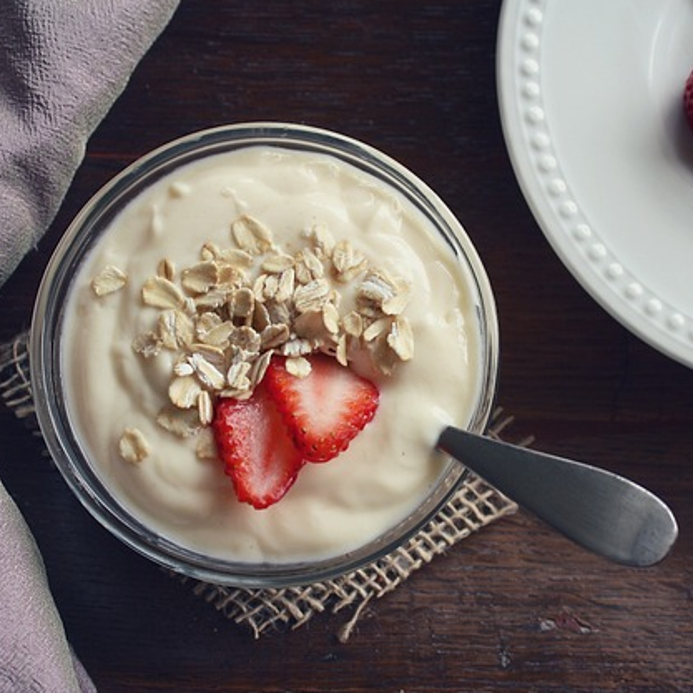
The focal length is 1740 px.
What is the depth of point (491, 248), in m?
0.48
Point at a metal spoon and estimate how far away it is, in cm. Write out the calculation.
Pixel: (572, 497)
Endpoints: (441, 436), (672, 545)
Apparent span = √((672 − 441)² + (545 − 436)²) = 255 px
True span ≈ 6.0 cm
Depth = focal length × true span ÷ apparent span = 1740 × 6.0 ÷ 255 = 40.9 cm
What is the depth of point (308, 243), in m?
0.43
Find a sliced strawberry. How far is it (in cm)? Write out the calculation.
Pixel: (256, 447)
Endpoints: (240, 399), (273, 502)
Apparent span = √((273 − 240)² + (502 − 399)²) = 108 px
True span ≈ 2.6 cm
Depth = focal length × true span ÷ apparent span = 1740 × 2.6 ÷ 108 = 41.9 cm
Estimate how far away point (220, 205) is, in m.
0.43
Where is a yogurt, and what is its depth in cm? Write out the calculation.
Pixel: (147, 379)
Endpoints: (67, 386), (479, 326)
Apparent span = √((479 − 67)² + (386 − 326)²) = 416 px
True span ≈ 10.3 cm
Depth = focal length × true span ÷ apparent span = 1740 × 10.3 ÷ 416 = 43.1 cm
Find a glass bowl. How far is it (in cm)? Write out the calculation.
Pixel: (63, 386)
Endpoints: (90, 512), (403, 167)
Apparent span = √((403 − 90)² + (512 − 167)²) = 466 px
True span ≈ 11.9 cm
Depth = focal length × true span ÷ apparent span = 1740 × 11.9 ÷ 466 = 44.4 cm
